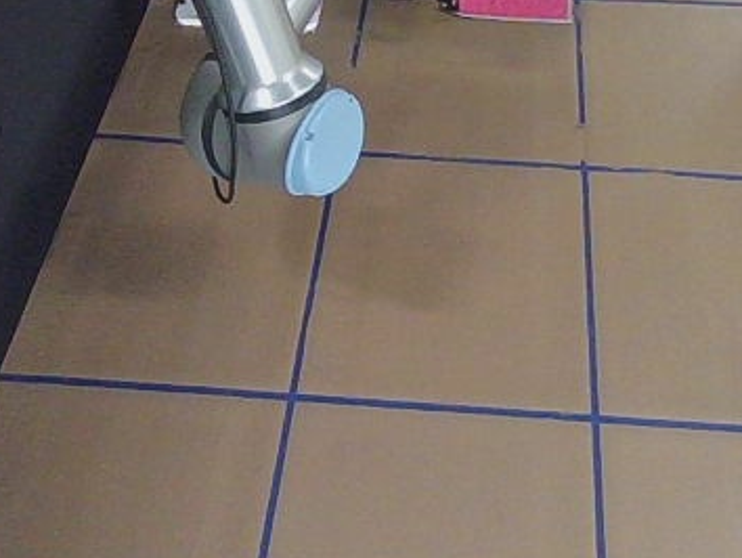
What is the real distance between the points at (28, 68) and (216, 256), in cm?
42.9
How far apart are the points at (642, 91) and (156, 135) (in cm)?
82.2
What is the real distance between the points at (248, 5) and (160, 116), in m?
0.621
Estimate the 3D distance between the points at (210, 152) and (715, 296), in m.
0.727
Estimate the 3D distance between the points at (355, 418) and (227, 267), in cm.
29.9
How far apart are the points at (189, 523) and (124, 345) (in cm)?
26.2
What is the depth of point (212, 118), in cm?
84.6
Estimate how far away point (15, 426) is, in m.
1.001
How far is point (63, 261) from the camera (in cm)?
113.8
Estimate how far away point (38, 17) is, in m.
1.229
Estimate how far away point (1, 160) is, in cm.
115.4
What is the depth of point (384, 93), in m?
1.327
